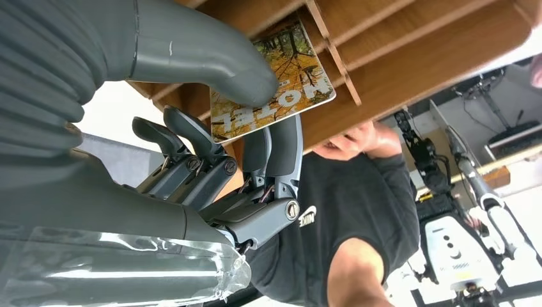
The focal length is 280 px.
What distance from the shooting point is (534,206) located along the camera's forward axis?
196.9 cm

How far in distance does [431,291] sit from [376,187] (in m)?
1.131

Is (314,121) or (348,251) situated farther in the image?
(348,251)

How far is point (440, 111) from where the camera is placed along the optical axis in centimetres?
218.3

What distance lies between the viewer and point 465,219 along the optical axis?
1374 mm

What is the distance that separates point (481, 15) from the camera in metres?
0.166

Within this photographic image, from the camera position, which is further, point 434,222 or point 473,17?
point 434,222

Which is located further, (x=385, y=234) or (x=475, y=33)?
(x=385, y=234)

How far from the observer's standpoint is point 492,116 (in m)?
2.008

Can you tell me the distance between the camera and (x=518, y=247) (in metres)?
1.246

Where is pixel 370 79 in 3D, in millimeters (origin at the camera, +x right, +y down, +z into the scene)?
(68, -53, 186)

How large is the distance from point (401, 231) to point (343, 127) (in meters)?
0.537

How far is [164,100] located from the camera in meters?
0.171

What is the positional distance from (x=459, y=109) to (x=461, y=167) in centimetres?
90.3

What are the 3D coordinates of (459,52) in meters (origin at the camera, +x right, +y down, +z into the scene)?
(0.117, -0.064, 0.168)

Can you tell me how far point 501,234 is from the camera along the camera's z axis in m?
1.302

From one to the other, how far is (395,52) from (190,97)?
0.140 metres
